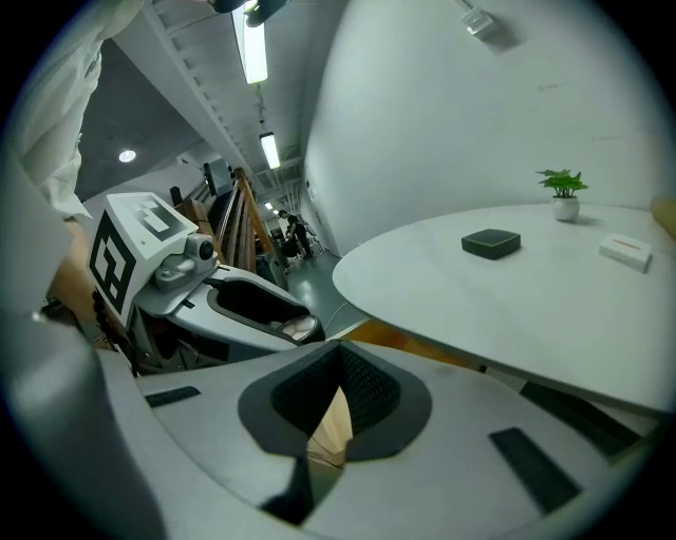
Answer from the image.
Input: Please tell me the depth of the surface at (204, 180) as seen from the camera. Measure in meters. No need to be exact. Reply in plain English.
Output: 4.0 m.
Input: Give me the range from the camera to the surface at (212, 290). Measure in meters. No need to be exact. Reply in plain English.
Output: 0.1 m.
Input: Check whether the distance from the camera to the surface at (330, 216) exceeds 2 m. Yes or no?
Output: Yes
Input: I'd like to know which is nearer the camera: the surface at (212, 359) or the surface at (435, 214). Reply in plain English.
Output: Going with the surface at (212, 359).
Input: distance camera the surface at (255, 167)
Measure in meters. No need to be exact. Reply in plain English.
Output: The camera is 3.3 m from the surface at (255, 167).
